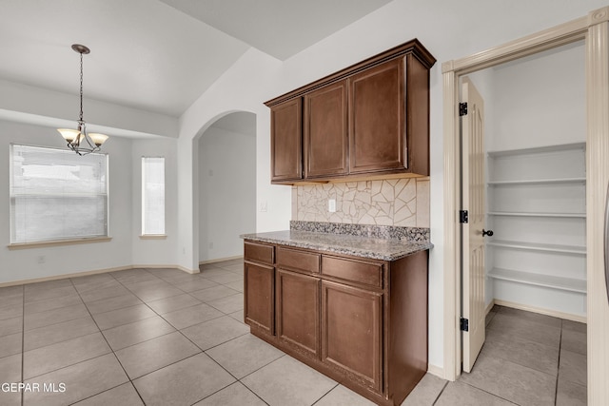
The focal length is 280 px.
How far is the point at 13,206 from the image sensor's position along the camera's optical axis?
14.3 feet

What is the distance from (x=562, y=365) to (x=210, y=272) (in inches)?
191

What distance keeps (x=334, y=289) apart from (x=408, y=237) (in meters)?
0.75

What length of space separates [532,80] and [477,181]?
1897 millimetres

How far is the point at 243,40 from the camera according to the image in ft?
8.87

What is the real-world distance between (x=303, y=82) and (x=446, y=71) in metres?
1.48

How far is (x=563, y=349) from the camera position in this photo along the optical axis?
2379mm

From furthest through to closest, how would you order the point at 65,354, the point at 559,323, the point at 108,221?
the point at 108,221 > the point at 559,323 > the point at 65,354

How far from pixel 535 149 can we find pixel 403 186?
1949mm

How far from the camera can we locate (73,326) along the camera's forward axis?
293 cm

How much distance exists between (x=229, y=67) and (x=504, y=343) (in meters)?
4.62

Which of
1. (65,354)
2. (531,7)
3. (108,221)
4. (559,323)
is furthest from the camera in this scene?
(108,221)

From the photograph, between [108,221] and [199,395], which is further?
[108,221]

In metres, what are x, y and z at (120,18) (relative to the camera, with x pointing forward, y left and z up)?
(2.99, 1.98, 1.99)

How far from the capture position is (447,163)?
2000 millimetres

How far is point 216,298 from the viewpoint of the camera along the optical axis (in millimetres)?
3809

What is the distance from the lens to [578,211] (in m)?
2.97

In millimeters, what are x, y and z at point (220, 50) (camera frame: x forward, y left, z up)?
(3740, 1131, 2046)

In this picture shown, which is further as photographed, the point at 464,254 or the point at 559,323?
the point at 559,323

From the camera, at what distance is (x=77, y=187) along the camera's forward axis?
4.91 m

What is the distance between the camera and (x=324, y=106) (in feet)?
7.84

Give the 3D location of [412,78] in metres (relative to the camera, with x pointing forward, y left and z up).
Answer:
(1.90, -0.74, 0.85)
